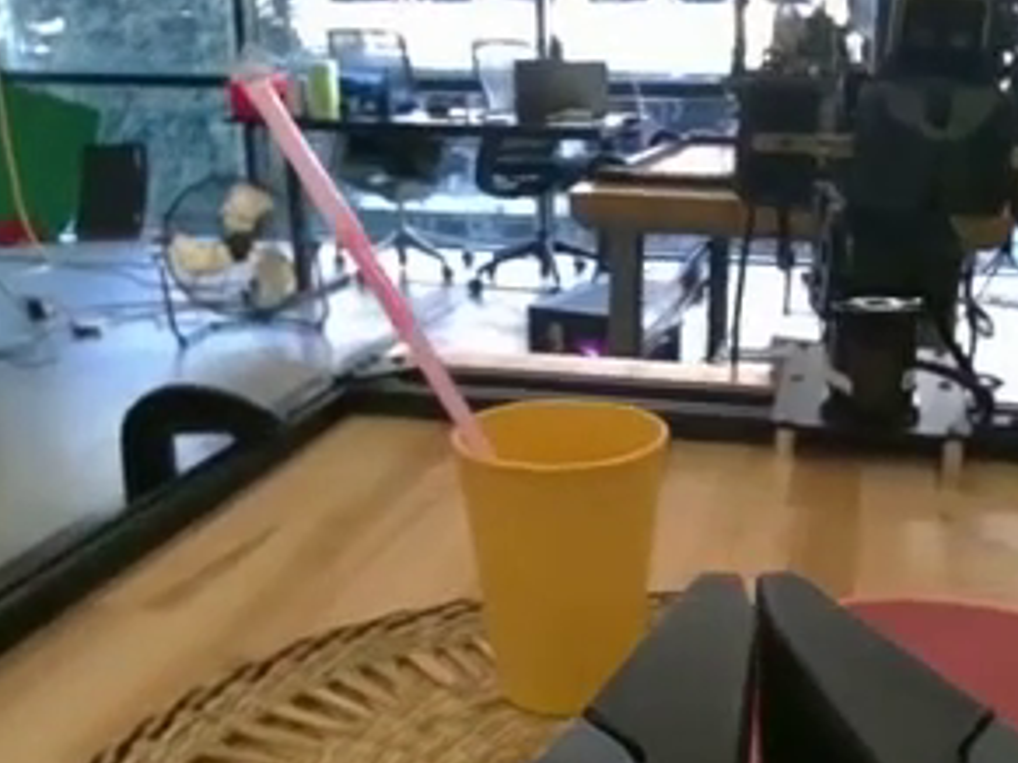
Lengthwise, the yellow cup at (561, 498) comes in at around 119 millimetres.
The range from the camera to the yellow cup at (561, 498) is 390 millimetres.
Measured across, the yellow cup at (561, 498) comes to 64 millimetres.
